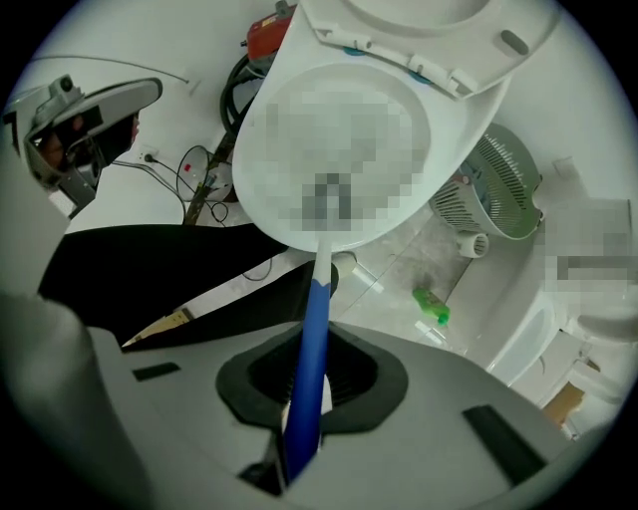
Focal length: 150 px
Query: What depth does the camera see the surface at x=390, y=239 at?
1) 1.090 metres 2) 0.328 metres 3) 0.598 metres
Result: 3)
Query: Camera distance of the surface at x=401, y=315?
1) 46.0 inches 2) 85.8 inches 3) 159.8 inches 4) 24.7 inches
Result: 4)
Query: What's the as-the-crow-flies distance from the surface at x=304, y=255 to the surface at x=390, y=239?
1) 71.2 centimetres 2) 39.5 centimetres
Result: 2)
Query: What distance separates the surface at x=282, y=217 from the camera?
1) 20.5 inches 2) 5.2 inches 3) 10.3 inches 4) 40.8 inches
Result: 3)
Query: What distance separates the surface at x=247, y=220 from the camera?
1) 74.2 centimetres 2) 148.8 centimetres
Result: 1)
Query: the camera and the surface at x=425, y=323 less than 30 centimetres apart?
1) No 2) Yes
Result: 1)
